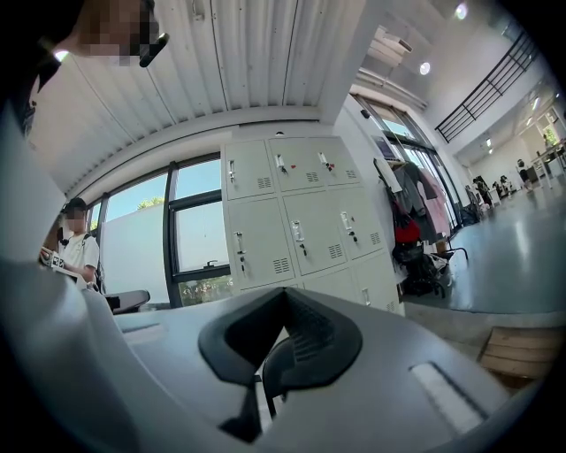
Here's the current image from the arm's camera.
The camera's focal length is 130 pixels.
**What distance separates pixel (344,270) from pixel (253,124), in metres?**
1.854m

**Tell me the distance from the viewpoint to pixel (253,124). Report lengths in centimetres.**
145.1cm

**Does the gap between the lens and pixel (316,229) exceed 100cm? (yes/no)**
no

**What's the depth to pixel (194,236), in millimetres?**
1287mm

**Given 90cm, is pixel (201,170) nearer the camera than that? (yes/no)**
no

